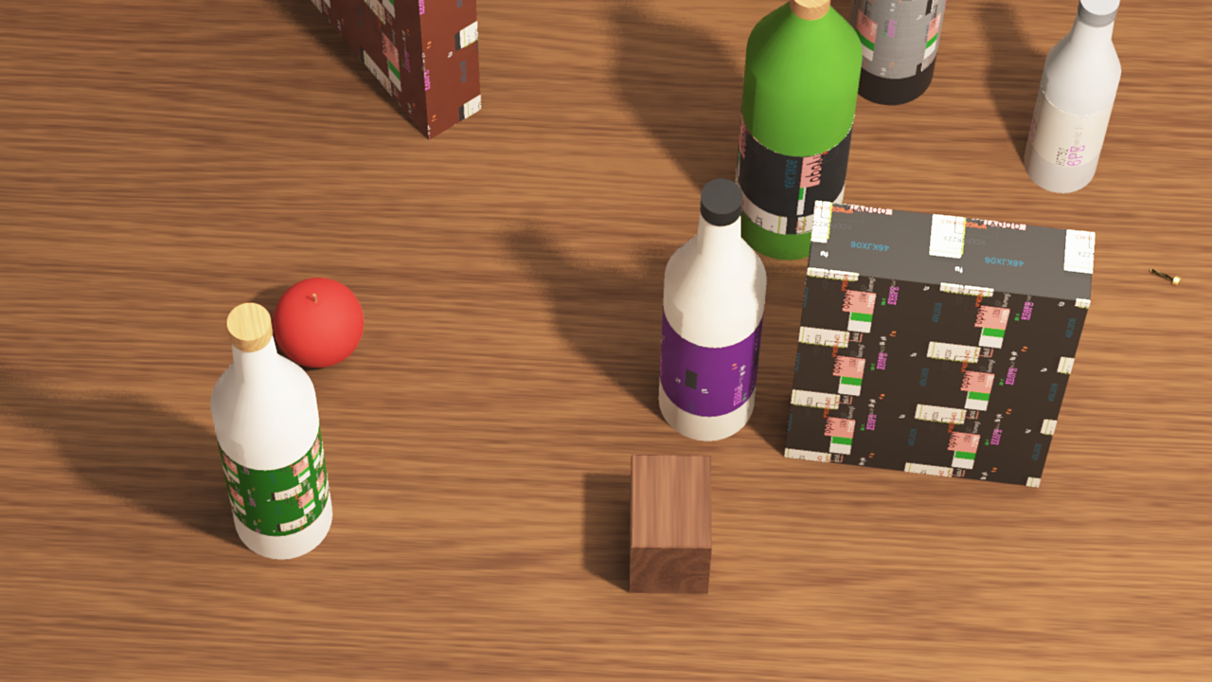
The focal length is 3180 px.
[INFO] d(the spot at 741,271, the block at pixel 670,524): 0.20m.
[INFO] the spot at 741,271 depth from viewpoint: 2.32m.
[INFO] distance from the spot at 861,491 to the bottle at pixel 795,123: 0.30m.
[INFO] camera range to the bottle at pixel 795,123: 2.41m.
